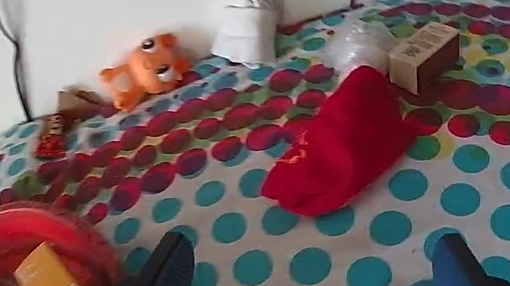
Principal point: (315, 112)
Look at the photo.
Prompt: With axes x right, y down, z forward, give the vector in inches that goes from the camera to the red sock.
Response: 0.7, 0.5, 8.8

